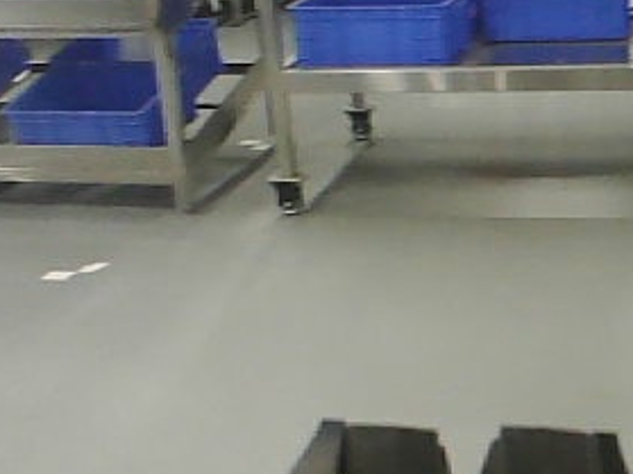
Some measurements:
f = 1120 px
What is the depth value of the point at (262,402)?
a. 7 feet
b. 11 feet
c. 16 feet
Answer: a. 7 feet
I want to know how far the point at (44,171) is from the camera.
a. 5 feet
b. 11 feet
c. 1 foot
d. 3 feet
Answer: b. 11 feet
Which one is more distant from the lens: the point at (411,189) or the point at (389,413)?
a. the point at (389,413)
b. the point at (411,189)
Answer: b. the point at (411,189)
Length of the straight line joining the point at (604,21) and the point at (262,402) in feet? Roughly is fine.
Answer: 5 feet
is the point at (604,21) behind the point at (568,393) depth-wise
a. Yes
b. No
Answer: a. Yes
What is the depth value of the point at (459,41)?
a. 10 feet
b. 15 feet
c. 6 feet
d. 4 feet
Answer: a. 10 feet
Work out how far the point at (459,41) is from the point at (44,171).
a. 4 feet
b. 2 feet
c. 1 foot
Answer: a. 4 feet
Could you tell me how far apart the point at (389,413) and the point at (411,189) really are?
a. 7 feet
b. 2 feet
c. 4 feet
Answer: c. 4 feet
